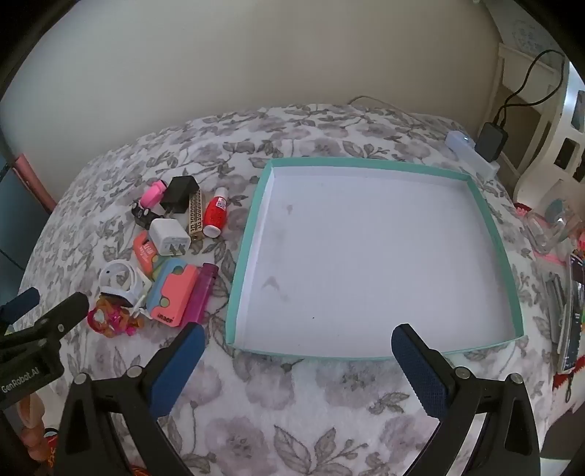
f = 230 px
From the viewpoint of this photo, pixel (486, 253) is 20.7 cm away.
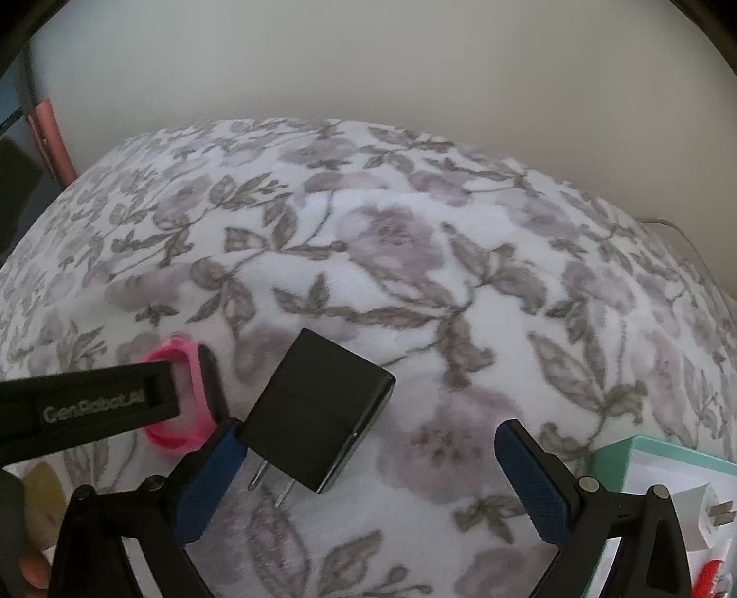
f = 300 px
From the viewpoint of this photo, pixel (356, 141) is 27.8 cm away.
